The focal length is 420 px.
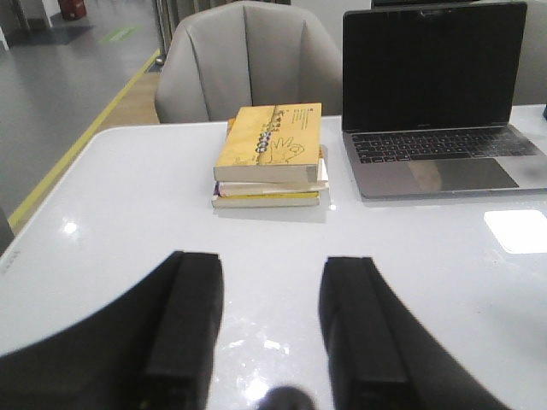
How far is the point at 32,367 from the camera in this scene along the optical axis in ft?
0.207

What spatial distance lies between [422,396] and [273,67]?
1053 millimetres

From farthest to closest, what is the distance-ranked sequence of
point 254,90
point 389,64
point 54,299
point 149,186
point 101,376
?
point 254,90, point 389,64, point 149,186, point 54,299, point 101,376

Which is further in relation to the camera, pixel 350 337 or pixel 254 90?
pixel 254 90

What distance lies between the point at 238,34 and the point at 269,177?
602 mm

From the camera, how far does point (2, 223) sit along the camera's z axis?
708 mm

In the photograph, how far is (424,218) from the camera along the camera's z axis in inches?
22.04

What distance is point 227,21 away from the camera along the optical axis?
104.2cm

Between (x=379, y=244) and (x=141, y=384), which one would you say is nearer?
(x=141, y=384)

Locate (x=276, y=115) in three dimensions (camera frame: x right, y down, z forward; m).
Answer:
(0.004, -0.118, 0.706)

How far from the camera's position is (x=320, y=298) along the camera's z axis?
111mm

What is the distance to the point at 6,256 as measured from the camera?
0.538 m

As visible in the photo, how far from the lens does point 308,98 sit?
1.068 m

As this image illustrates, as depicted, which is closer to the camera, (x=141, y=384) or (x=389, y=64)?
(x=141, y=384)

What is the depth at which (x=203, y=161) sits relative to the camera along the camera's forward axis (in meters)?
0.719

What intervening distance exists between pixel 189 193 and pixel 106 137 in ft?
0.918

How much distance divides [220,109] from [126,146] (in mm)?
364

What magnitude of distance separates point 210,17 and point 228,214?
2.130ft

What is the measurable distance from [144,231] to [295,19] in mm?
708

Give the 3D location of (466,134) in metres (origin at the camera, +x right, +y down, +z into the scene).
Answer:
(0.332, -0.089, 0.731)

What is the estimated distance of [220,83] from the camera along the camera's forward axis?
1.070m

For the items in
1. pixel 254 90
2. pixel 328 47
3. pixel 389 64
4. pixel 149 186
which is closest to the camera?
pixel 149 186

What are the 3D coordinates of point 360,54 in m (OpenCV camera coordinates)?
(0.145, -0.223, 0.712)
